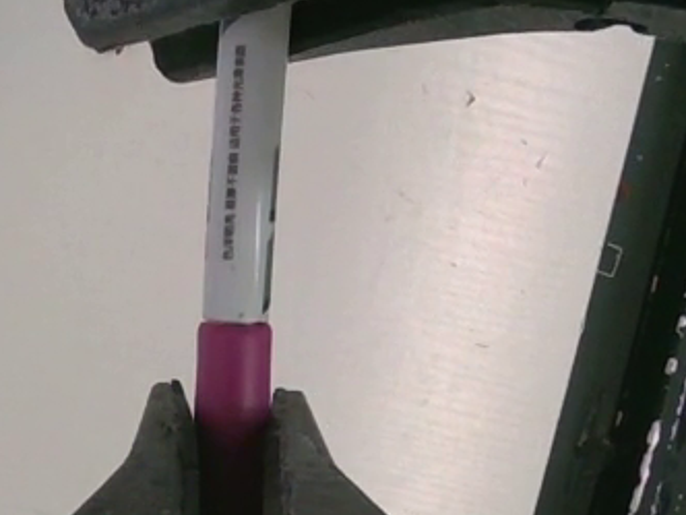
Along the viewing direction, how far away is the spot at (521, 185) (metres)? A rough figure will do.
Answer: 0.36 metres.
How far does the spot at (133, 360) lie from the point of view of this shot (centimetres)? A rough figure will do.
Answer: 32 centimetres.
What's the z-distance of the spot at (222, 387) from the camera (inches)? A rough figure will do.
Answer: 5 inches.
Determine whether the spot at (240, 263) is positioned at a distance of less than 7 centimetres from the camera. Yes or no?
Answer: No.
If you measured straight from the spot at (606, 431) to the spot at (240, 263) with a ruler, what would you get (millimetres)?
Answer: 290 millimetres.
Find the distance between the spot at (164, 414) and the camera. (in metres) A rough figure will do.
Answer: 0.13 metres.
